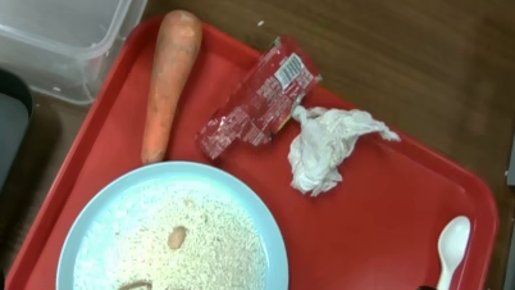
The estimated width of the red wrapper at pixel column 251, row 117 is 0.050 m.
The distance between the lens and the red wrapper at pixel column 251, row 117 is 0.353 m.
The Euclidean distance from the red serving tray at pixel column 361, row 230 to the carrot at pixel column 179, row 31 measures 0.248 m.
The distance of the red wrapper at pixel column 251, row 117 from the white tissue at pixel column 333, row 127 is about 0.075 m.
